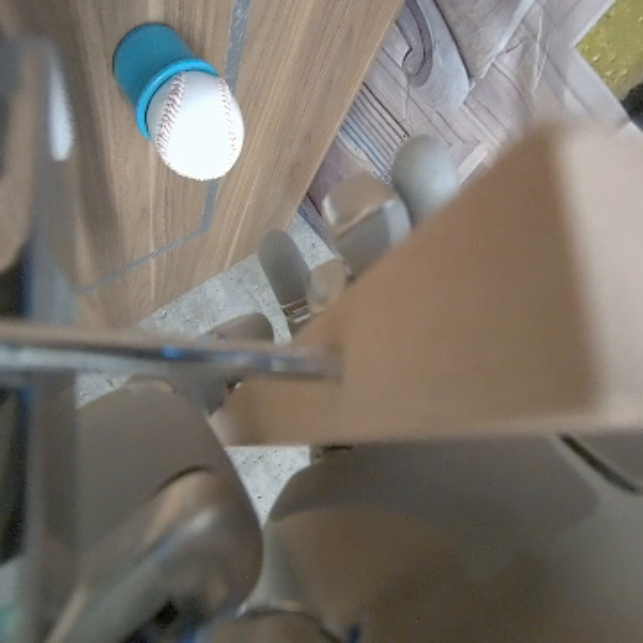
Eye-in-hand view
> The ball at (195,118): how wide?
approx. 65 millimeters
> Looking at this photo, what's the depth of the ball at (195,118)?
approx. 286 millimeters
